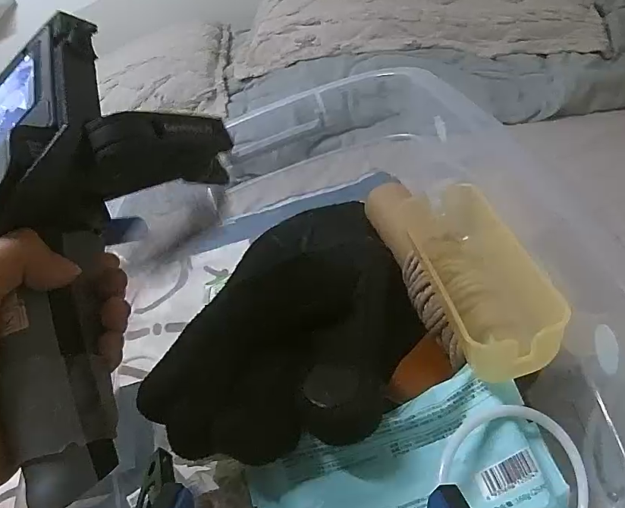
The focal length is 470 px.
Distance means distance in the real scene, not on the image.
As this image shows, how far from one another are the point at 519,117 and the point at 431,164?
1.494 ft

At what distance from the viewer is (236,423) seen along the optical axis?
193 mm

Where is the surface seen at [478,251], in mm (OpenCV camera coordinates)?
(93, -5, 258)

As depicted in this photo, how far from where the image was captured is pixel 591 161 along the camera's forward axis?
573mm

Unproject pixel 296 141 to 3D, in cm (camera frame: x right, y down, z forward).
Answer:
(-1.3, -9.8, 40.0)

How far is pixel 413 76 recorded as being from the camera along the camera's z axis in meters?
0.342

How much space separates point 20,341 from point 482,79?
0.775 meters

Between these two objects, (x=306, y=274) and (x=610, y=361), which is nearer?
(x=610, y=361)

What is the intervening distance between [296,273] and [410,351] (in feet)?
0.273

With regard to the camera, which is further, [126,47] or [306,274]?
[126,47]

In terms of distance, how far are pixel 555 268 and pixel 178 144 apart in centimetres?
17.2

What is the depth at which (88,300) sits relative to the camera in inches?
6.82

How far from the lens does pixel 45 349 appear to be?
14.5cm

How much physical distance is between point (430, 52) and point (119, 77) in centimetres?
54.3

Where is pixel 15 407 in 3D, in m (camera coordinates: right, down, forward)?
(-0.105, 0.047, 0.135)

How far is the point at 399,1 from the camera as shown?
0.759 m

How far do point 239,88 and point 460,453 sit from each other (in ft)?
2.385

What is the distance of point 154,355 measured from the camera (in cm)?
48.5

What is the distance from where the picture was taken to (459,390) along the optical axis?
0.210m

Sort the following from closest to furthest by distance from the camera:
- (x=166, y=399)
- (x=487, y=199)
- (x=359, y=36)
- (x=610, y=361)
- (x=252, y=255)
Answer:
(x=610, y=361), (x=166, y=399), (x=487, y=199), (x=252, y=255), (x=359, y=36)

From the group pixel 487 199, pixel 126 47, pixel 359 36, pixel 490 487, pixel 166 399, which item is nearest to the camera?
pixel 490 487

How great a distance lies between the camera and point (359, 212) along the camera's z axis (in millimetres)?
400

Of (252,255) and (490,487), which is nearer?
(490,487)
